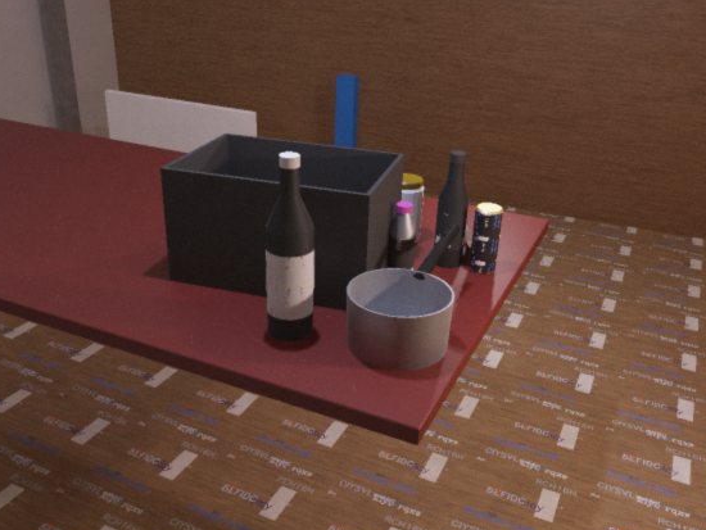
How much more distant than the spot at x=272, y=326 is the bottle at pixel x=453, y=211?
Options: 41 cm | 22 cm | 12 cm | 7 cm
22 cm
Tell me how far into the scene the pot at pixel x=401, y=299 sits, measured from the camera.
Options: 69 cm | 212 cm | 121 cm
121 cm
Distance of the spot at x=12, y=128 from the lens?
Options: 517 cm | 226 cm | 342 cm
226 cm
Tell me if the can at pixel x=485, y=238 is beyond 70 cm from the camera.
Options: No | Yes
Yes
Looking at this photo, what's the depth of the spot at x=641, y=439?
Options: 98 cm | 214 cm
214 cm
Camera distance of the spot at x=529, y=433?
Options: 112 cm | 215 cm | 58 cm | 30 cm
215 cm
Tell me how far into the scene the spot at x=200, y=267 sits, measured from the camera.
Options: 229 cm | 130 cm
130 cm
